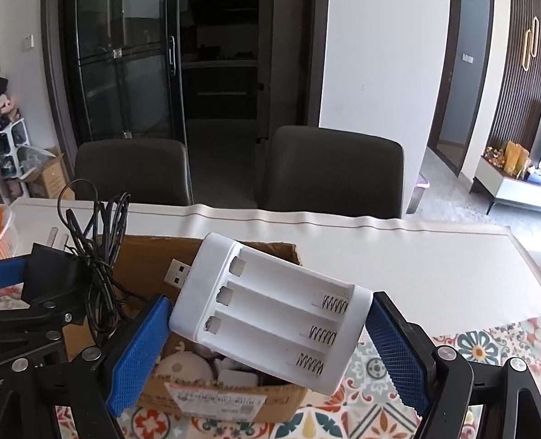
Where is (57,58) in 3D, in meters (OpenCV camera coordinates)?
(-1.256, -0.954, 1.091)

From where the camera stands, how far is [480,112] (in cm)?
197.9

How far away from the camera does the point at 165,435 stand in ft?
0.767

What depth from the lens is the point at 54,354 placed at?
3.02 inches

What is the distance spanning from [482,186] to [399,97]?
1.621m

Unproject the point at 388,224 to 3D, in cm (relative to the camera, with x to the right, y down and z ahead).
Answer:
(25.4, 1.1, 56.6)

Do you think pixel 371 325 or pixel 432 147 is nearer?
pixel 371 325

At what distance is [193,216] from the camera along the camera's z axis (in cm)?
56.5

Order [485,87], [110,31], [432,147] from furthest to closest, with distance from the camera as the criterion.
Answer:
[432,147], [485,87], [110,31]

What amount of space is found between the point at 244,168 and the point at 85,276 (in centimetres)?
219.8

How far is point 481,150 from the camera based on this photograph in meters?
2.040

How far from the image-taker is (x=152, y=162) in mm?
618

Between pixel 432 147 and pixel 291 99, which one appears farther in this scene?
pixel 432 147

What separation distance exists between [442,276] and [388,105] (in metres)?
1.038

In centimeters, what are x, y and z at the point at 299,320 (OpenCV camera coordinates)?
(1.2, 4.0, 10.6)

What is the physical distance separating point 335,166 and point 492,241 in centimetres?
45.8

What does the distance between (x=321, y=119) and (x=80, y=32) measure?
57.96 inches

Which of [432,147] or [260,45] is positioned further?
[432,147]

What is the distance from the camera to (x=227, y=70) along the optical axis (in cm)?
283.3

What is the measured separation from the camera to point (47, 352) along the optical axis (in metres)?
0.073

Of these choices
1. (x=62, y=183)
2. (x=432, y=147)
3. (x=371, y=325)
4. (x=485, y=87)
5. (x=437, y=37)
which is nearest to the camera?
(x=371, y=325)

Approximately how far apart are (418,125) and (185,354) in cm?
144.5

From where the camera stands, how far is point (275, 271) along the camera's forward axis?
0.113 m
